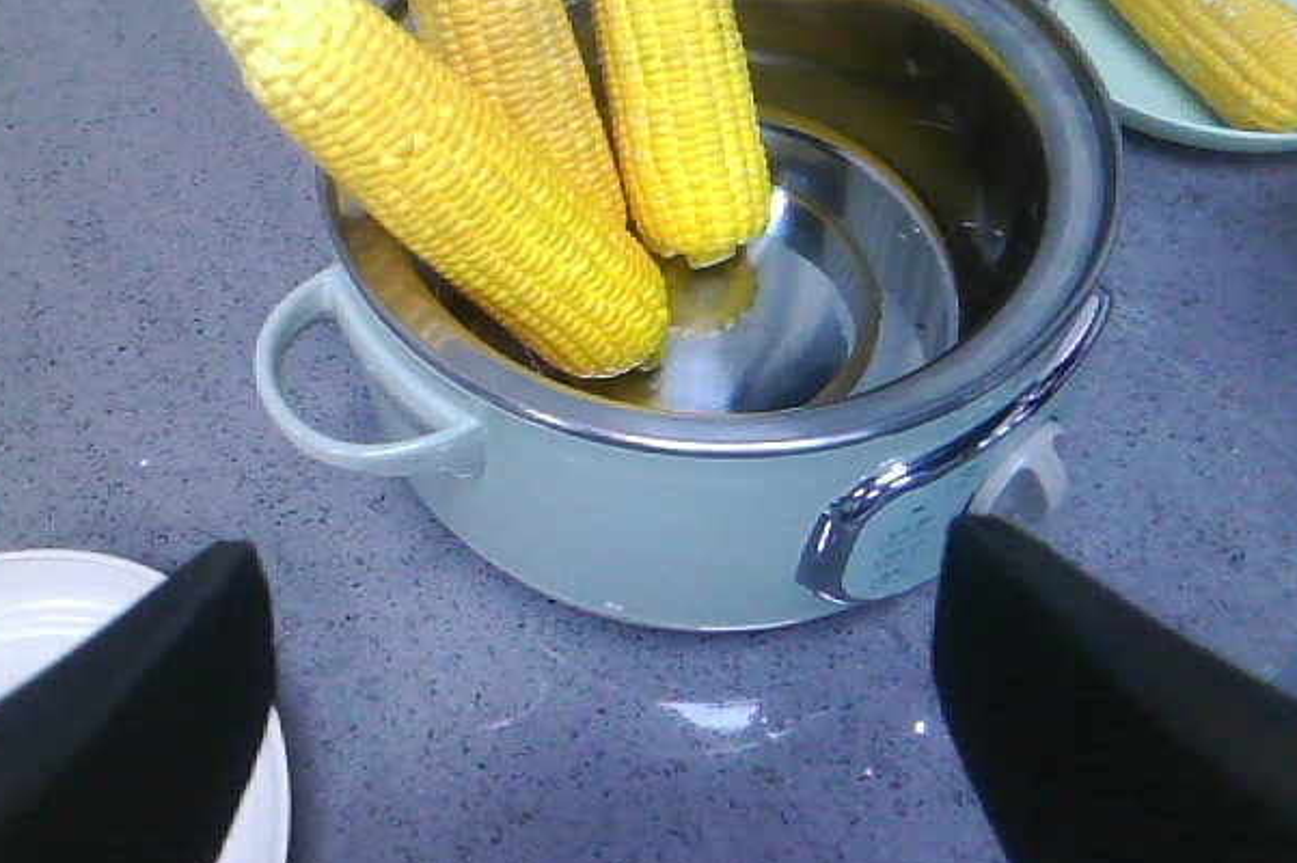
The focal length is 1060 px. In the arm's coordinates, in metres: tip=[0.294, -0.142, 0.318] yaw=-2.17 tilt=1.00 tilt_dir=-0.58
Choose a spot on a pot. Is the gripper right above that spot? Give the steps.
Pot: at (650, 527)
Where the gripper would land: below the image
Error right in the image ≈ 0.013 m
Error up in the image ≈ 0.078 m
Image right, in the arm's axes = (cos(yaw), sin(yaw)) = (cos(-2.17), sin(-2.17)) = (-0.564, -0.826)
Image up, in the arm's axes = (-sin(yaw), cos(yaw)) = (0.826, -0.564)
Move = error right × image right + error up × image up = 0.013 × (-0.564, -0.826) + 0.078 × (0.826, -0.564) = (0.057, -0.055) m
New position = tip + move = (0.294, -0.142) + (0.057, -0.055) = (0.351, -0.197) m
Length of the move = √(0.057² + (-0.055)²) = 0.079 m
Lined up (within 0.02 m)? 0.079 ≥ 0.02, so no
